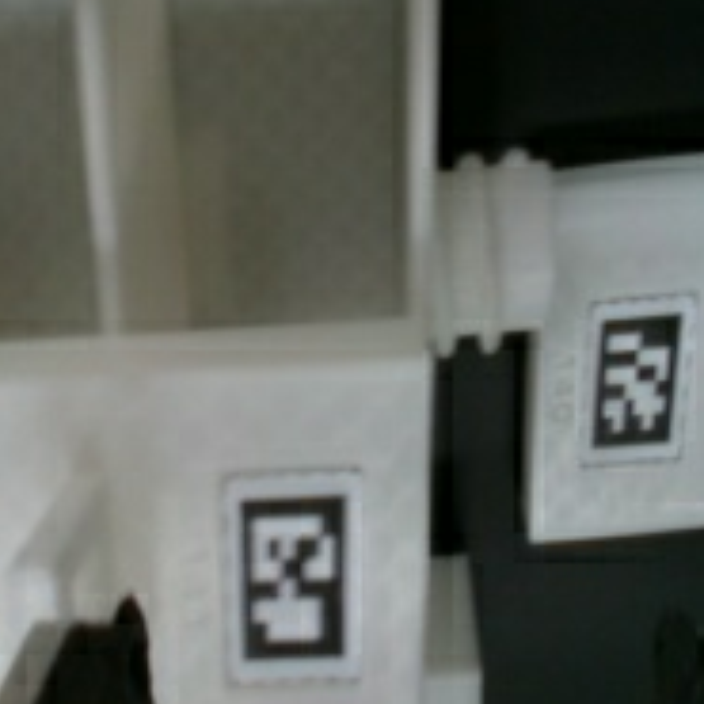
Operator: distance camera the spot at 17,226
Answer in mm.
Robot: 160 mm.
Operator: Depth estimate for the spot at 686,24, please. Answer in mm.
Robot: 144 mm.
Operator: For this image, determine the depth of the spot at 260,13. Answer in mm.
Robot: 146 mm.
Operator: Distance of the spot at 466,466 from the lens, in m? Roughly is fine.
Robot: 0.17 m.
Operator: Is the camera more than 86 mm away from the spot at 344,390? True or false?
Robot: True.
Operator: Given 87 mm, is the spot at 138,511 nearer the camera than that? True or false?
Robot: False.
